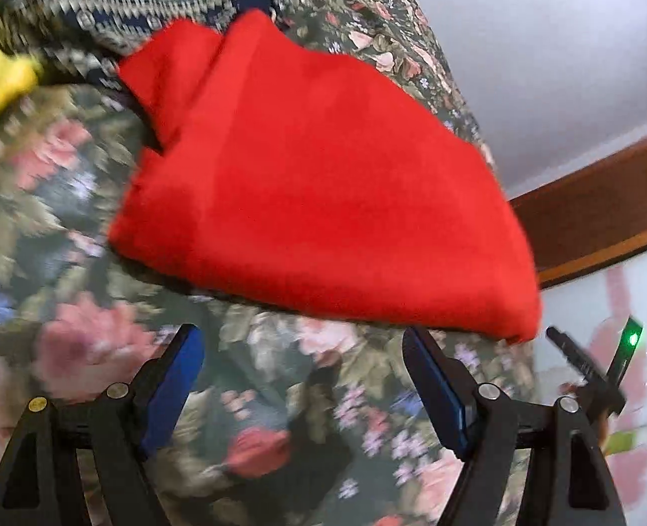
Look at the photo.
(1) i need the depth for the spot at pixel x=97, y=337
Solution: 4.0 in
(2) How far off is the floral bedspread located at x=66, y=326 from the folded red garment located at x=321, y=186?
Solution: 5.5 in
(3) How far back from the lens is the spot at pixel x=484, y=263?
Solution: 8.3 in
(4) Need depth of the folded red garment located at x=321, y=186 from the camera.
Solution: 6.1 in
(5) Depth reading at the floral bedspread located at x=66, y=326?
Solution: 3.6 in
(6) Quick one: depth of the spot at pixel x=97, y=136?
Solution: 5.0 in
